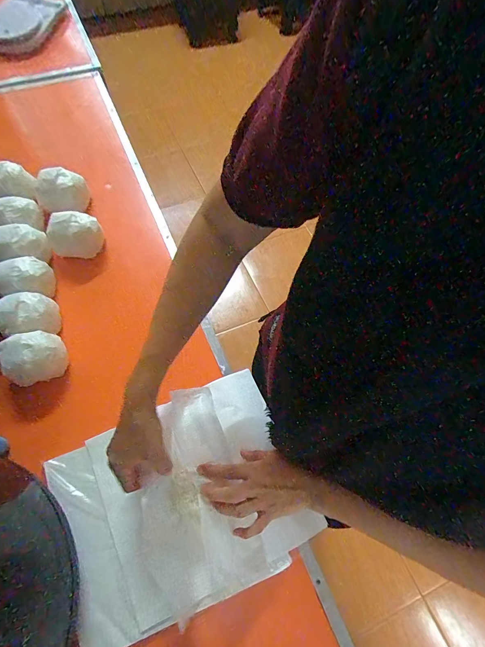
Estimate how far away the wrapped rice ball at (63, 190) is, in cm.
59.9
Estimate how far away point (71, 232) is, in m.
0.544
